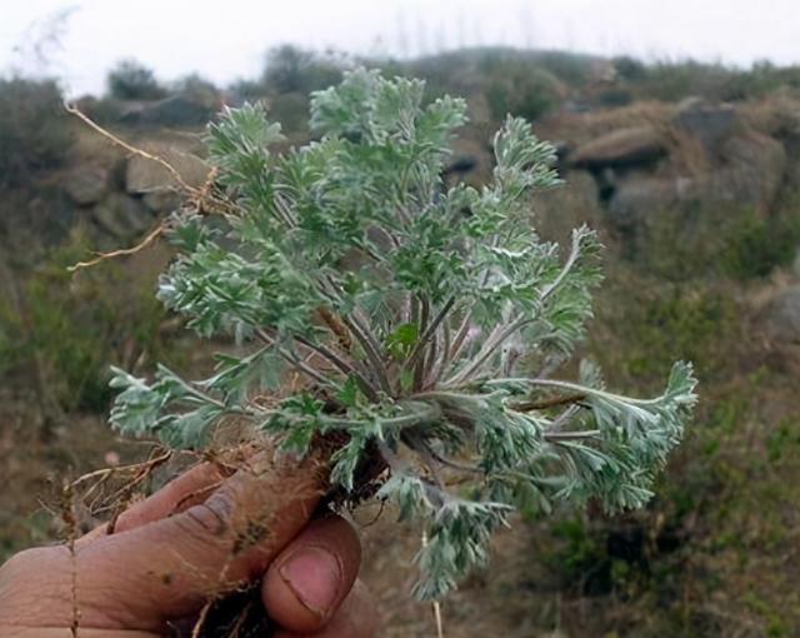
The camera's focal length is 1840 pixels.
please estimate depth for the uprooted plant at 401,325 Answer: Roughly 47.3 centimetres
